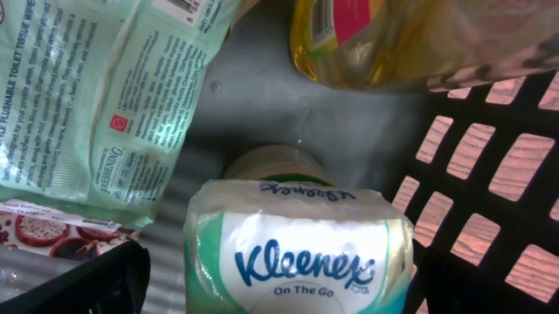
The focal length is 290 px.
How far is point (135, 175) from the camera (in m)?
0.114
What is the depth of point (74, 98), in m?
0.098
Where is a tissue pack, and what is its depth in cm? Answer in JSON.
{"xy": [297, 253], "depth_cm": 6.0}
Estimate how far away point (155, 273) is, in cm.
18.0
